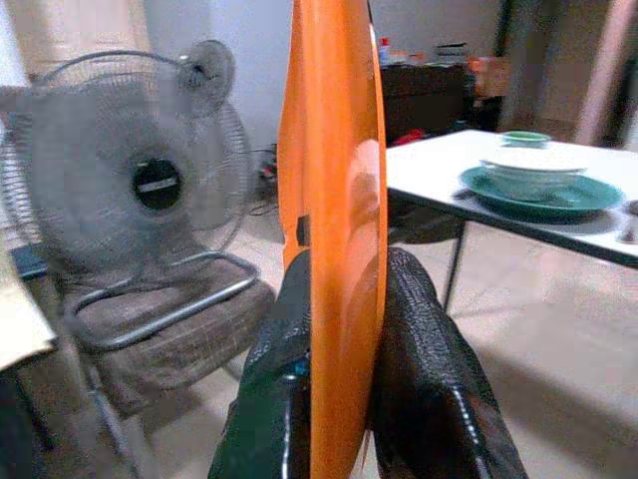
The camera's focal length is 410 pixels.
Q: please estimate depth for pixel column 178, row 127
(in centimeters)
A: 73.7
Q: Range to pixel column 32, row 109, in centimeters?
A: 64.4
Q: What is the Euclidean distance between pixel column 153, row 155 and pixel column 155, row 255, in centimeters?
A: 20.4
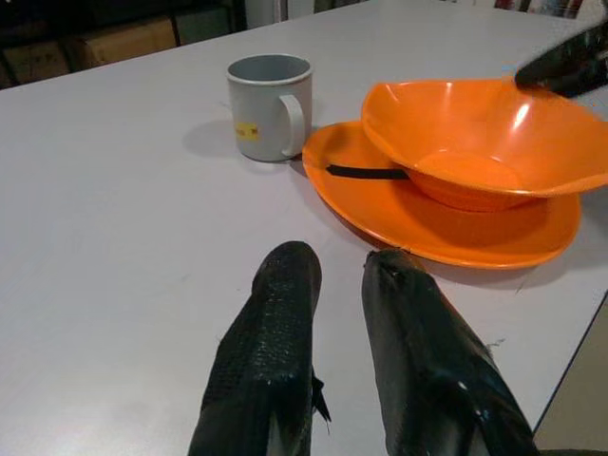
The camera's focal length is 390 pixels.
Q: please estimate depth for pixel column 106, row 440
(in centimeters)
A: 18.7
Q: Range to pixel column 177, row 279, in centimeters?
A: 26.2
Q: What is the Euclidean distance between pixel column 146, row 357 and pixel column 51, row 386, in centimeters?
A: 5.0
